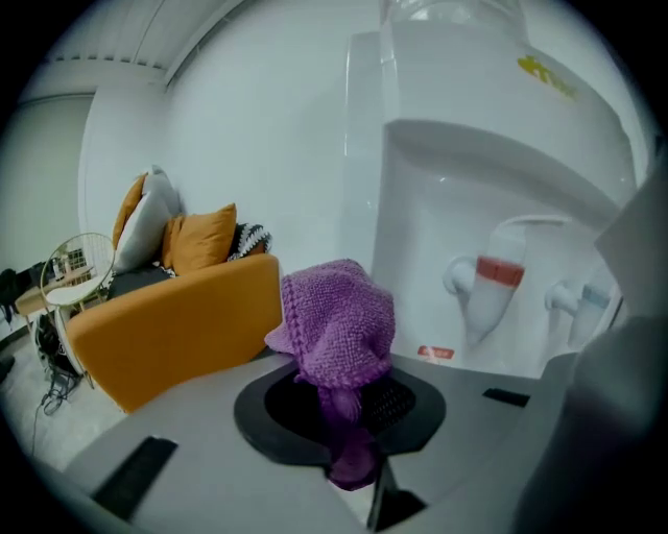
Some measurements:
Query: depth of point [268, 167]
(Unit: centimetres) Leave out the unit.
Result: 52.1
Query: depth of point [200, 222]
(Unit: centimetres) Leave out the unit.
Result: 51.6
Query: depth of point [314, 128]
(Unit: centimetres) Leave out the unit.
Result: 42.0
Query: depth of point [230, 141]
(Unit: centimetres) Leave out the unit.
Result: 54.2
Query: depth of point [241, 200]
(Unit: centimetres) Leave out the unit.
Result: 61.3
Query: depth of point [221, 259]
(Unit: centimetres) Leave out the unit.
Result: 54.1
